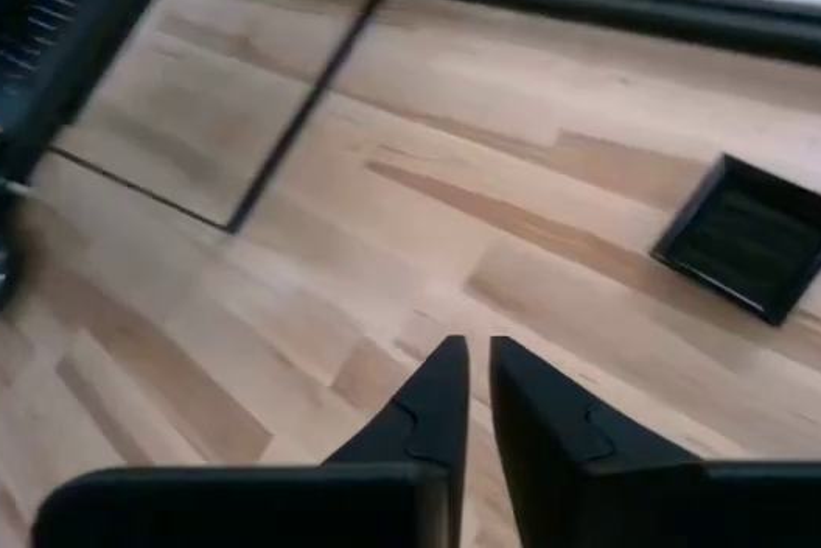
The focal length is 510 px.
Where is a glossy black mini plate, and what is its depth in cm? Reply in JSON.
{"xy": [756, 234], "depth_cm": 23.4}
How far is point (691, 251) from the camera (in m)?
0.244
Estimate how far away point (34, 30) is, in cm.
27.2
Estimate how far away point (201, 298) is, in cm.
37.9
